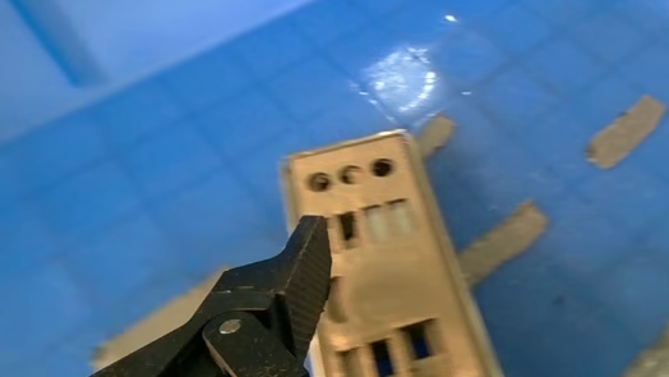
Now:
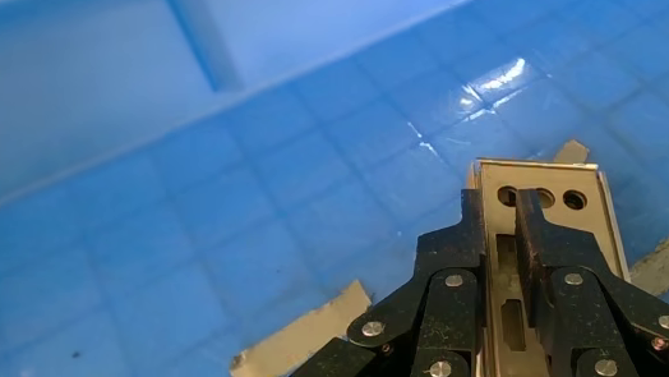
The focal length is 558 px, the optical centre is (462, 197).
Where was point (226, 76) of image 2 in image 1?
[86, 70]
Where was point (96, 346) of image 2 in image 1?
out of view
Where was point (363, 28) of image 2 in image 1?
[233, 18]
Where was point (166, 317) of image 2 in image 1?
[24, 316]
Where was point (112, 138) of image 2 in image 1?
out of view
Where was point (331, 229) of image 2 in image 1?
[198, 216]
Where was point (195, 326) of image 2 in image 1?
[56, 322]
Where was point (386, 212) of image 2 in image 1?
[255, 197]
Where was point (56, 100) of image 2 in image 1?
out of view
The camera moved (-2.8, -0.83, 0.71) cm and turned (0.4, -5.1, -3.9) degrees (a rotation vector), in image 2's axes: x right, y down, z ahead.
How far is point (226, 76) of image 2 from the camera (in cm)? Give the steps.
Match in image 1: (86, 70)
Lens distortion: small
Without the rotation = (86, 70) rotated by (-0.4, 5.1, 3.9) degrees = (163, 58)
Parallax in x = 163 - 226 = -63 px
Pixels from centre = 163 - 462 = -299 px
Depth = (focal length * move right - pixels from centre * move ahead) / parallax = (558 * (-2.8) - (-299) * 0.71) / (-63) = (-1562.4 - (-212.29)) / (-63) = -1350.11 / (-63) = 21.4 cm
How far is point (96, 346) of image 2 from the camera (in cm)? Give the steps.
Match in image 1: out of view, so can't triangulate
Depth: about 16.5 cm
